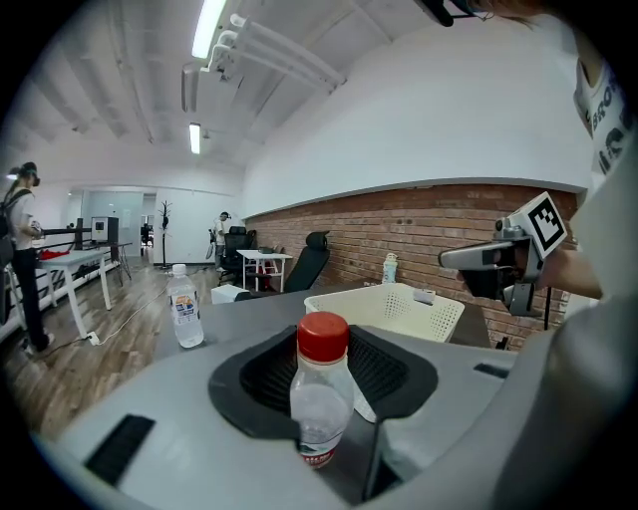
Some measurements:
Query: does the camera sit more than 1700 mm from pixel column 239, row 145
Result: Yes
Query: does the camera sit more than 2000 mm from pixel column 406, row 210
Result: No
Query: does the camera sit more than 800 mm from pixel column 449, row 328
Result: No
